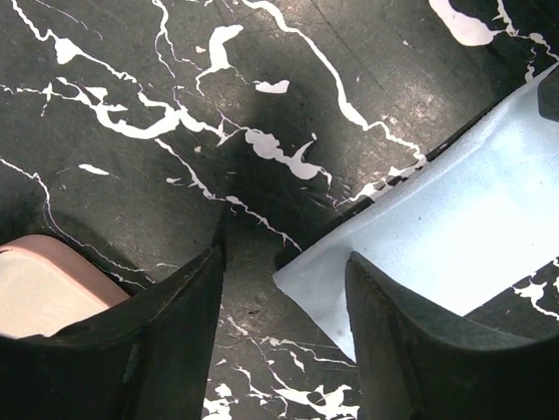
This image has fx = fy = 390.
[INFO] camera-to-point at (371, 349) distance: 9 centimeters
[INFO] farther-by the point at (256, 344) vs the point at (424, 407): 10 centimeters
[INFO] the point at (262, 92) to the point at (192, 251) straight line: 6 centimeters
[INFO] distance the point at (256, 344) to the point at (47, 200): 10 centimeters
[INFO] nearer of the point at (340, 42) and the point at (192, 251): the point at (340, 42)
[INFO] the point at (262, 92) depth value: 13 centimeters
